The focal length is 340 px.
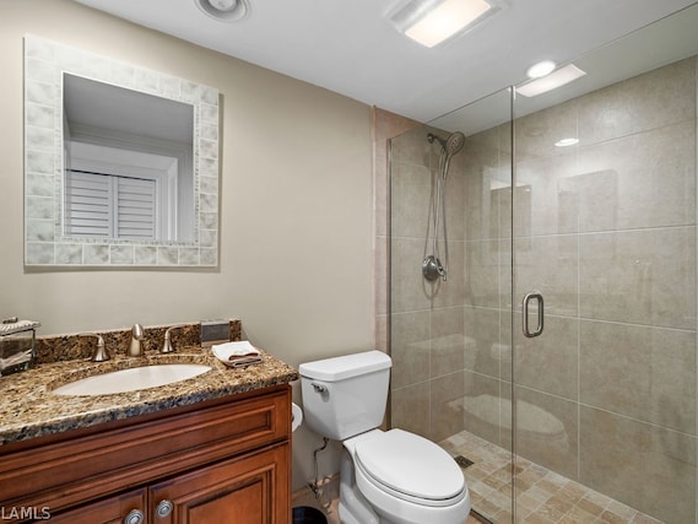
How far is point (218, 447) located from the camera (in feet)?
3.42

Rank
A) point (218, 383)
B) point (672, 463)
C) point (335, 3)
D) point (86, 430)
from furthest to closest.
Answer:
1. point (672, 463)
2. point (335, 3)
3. point (218, 383)
4. point (86, 430)

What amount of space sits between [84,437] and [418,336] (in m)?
1.68

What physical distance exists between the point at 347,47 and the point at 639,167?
1.45 m

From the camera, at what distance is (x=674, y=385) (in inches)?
60.5

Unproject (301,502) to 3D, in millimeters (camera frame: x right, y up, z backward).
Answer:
(-244, -1237, -1778)

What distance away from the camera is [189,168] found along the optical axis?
1.53 metres

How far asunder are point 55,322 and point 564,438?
7.98ft

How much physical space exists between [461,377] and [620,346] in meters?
0.80

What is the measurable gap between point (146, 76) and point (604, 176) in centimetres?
213

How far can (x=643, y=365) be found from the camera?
5.34 feet

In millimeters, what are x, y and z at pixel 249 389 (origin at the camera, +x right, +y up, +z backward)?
(-311, -401, -1090)

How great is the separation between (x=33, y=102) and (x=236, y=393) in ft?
4.13

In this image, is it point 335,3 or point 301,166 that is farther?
point 301,166

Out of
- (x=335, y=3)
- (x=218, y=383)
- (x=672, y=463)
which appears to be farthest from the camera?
(x=672, y=463)

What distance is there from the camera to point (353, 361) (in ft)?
5.87

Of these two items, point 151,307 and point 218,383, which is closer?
point 218,383

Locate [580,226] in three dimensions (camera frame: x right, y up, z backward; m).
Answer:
(1.20, 0.18, -1.75)

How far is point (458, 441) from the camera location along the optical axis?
1972 mm

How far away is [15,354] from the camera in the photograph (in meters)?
1.17

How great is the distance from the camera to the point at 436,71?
1.75 meters

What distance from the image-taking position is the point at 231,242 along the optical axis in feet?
5.35

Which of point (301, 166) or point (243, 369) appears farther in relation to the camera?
point (301, 166)
